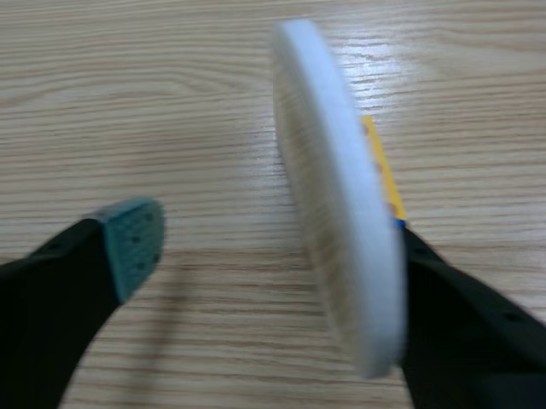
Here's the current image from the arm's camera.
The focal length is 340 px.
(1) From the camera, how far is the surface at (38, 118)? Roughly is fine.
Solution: Roughly 17 cm.
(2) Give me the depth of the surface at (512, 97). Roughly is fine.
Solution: Roughly 16 cm.
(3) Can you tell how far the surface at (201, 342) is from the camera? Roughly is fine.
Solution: Roughly 14 cm.
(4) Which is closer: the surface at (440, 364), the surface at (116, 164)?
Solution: The surface at (440, 364).
